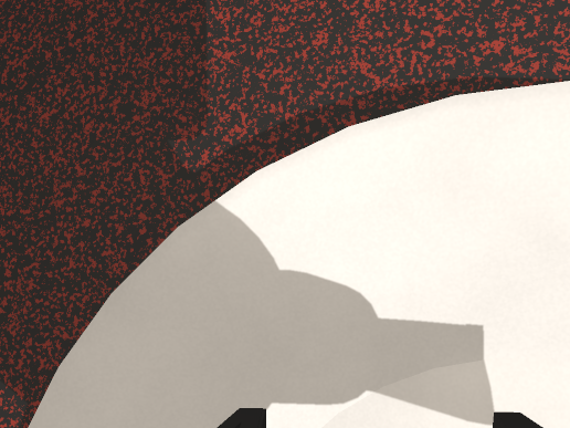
Seen from the camera, pixel column 275, row 169 lies at a depth of 10.0 centimeters.
In camera coordinates, pixel column 246, row 285 has a depth of 10.5 centimeters.
The range from the camera to pixel column 556, row 359 is 9.4 centimeters.
From the lens, pixel column 250, row 323 is about 10.7 centimeters away.
In the depth comparison of pixel column 472, row 387 and pixel column 236, row 163, the closer one is pixel column 472, row 387.
In this image, the depth of pixel column 169, row 366 is roughly 10.9 centimeters.
